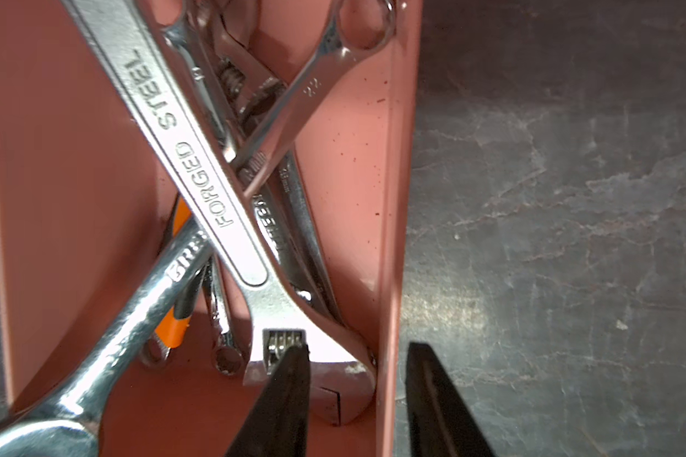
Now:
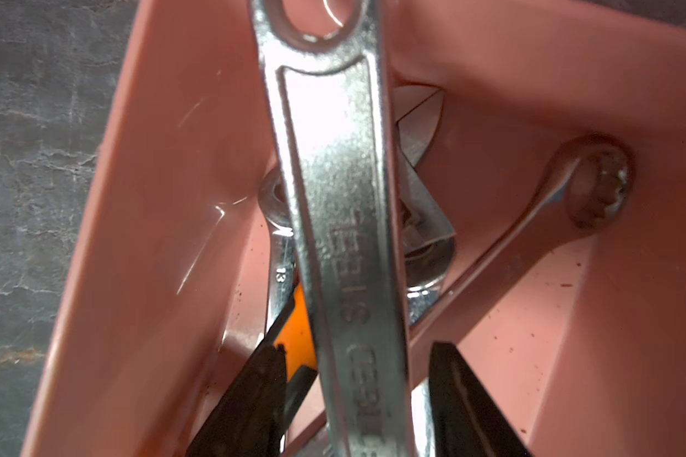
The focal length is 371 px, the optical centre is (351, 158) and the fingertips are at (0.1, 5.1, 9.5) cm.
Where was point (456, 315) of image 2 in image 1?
[279, 129]
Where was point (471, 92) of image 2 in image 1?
out of view
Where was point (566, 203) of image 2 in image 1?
[343, 33]
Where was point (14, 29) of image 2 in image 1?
out of view
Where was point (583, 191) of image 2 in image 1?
[356, 22]
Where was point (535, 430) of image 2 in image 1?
[384, 210]
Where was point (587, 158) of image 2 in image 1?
out of view
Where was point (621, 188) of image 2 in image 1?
[387, 12]
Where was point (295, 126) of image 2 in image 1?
[77, 6]
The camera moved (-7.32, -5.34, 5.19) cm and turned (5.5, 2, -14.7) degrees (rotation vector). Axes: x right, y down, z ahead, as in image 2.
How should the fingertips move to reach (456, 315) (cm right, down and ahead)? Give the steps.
In image 1: (279, 129)
Lens distortion: small
Corrected for the turn = (279, 129) rotated by (-5.5, -2, 14.7) degrees = (271, 145)
Disparity in x = 271 - 456 = -185 px
Pixels from centre = 271 - 351 = -80 px
Depth = (focal length · move right - pixels from centre · move ahead) / disparity = (371 · (-7.32) - (-80) · 5.19) / (-185) = (-2715.72 - (-415.2)) / (-185) = -2300.52 / (-185) = 12.4 cm
Right of the camera ≈ 3.5 cm
Down from the camera ≈ 4.9 cm
Offset = (right, down, depth) - fingertips = (3.5, 4.9, 12.4) - (0.1, 5.1, 9.5) = (3.4, -0.2, 2.9) cm
Between the fingers? no
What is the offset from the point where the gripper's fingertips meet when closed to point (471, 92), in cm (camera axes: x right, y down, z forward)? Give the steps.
In image 1: out of view, so can't triangulate
Depth by eye ≈ 13.8 cm
Right of the camera ≈ 4.5 cm
Down from the camera ≈ -2.3 cm
Offset = (right, down, depth) - fingertips = (4.5, -2.3, 13.8) - (0.1, 5.1, 9.5) = (4.4, -7.4, 4.3) cm
Between the fingers? no
